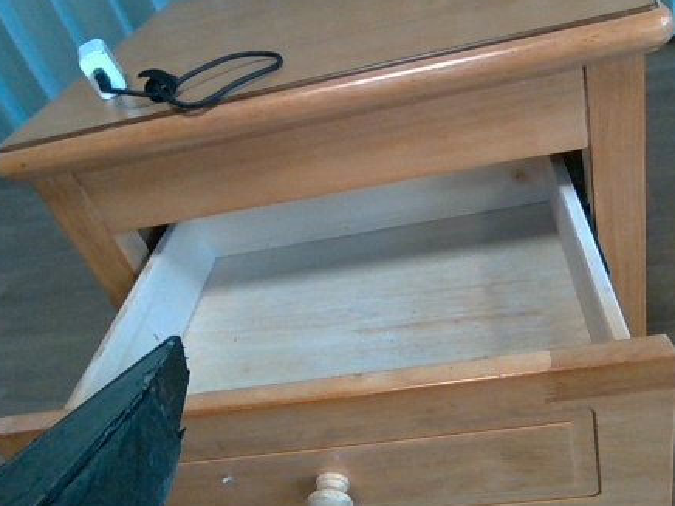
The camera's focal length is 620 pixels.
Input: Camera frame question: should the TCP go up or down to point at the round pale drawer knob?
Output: down
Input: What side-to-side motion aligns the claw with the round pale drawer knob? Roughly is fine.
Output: left 3 centimetres
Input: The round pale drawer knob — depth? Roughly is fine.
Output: 32 centimetres
